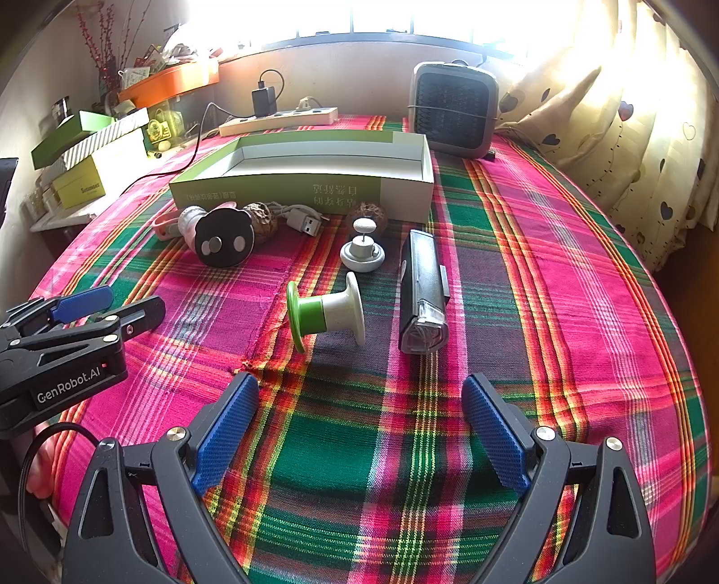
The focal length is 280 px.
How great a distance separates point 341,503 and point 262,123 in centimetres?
59.9

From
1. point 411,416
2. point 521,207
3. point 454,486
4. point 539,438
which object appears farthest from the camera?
point 521,207

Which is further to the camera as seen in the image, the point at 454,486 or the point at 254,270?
the point at 254,270

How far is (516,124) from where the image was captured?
419 millimetres

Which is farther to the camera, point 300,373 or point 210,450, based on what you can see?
point 300,373

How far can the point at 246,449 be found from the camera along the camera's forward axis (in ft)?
0.32

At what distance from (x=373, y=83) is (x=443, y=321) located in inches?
25.38

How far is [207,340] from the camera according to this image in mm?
133

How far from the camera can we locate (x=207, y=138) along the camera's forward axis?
488mm

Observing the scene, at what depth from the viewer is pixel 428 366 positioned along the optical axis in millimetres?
124

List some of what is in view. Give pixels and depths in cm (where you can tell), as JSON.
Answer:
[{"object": "shallow green-and-white box", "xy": [306, 193], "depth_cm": 19.6}, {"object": "black eared disc", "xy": [223, 243], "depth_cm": 16.4}, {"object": "green-and-white spool", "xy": [326, 315], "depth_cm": 11.5}, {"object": "black bike light", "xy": [423, 292], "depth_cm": 11.5}, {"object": "grey fan heater", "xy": [454, 110], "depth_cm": 27.1}, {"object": "USB cable", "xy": [306, 220]}]

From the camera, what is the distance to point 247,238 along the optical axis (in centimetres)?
16.6

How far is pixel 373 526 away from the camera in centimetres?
7.7

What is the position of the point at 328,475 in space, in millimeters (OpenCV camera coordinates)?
(-11, 67, 91)

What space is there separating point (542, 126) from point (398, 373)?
60.1cm

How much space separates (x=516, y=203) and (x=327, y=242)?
20.0cm

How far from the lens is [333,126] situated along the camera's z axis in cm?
43.8

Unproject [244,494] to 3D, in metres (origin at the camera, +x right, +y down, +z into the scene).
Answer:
(-0.045, 0.077, 0.083)
